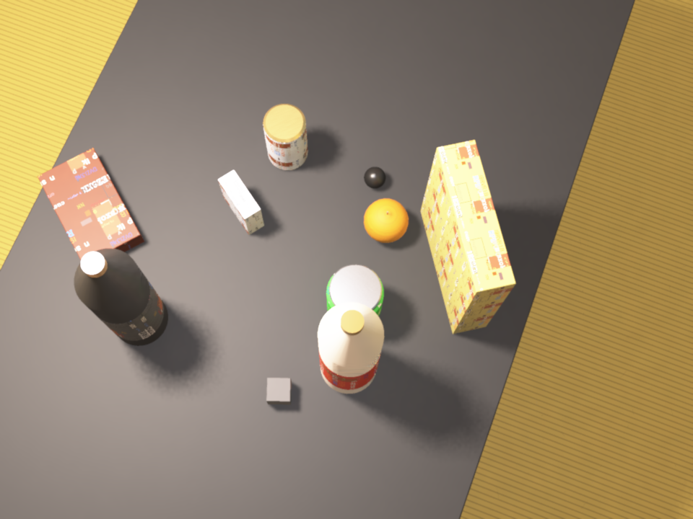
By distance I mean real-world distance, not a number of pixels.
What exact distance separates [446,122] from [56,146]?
1298mm

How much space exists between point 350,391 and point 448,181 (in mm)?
368

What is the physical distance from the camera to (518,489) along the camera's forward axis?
2276 mm

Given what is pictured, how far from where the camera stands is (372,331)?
1.239 m

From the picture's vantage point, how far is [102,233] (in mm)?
1509

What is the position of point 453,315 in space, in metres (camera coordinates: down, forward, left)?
(0.086, 1.463, -0.164)

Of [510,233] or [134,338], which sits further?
[510,233]

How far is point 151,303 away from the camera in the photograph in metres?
1.378

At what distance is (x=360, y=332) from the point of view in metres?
1.208

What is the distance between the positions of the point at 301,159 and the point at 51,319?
472mm

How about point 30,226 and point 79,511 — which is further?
point 30,226

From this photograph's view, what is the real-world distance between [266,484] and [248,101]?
24.94 inches

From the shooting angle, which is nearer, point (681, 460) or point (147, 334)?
point (147, 334)

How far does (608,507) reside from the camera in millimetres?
2267

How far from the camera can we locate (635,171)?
8.246ft

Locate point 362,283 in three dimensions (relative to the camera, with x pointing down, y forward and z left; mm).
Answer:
(36, 1422, -23)

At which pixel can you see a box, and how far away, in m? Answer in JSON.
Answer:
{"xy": [89, 205], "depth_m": 1.522}

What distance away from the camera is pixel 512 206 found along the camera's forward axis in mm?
1570
